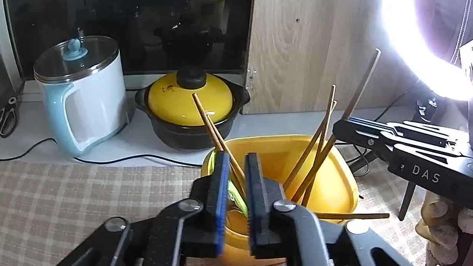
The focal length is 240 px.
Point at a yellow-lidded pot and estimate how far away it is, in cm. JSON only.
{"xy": [171, 101], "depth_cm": 36.2}
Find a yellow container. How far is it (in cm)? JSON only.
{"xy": [334, 190], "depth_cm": 22.3}
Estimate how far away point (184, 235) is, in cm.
6.6
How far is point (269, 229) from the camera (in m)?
0.071
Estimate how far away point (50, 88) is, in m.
0.273
